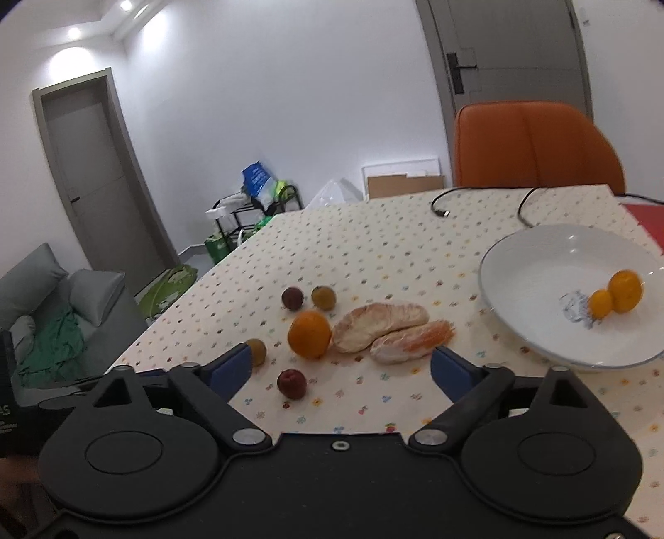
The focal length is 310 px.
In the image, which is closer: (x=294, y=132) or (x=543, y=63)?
(x=543, y=63)

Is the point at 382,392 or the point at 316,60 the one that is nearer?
the point at 382,392

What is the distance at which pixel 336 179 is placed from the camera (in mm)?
1884

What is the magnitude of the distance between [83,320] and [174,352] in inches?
62.13

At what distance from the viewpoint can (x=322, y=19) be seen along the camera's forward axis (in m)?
1.329

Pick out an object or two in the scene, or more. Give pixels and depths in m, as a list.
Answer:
- glossy white bowl (540,265): 0.277 m
- peeled segments (390,328): 0.268 m

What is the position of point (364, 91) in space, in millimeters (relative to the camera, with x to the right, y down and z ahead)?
(135, -1031, 1534)

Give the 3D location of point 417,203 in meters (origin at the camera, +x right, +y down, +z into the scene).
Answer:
(0.136, -0.124, 0.529)

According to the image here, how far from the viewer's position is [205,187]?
227.9cm

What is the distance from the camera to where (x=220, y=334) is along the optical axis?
1.120 ft

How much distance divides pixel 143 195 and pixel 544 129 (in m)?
2.800

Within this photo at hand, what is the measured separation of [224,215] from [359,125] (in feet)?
3.597

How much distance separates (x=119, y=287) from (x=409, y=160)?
5.747ft

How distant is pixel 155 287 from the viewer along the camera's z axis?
7.836ft

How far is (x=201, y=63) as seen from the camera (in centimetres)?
167.3

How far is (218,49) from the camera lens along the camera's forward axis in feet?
5.185

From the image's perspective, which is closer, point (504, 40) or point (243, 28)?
point (504, 40)

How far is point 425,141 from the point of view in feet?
5.226
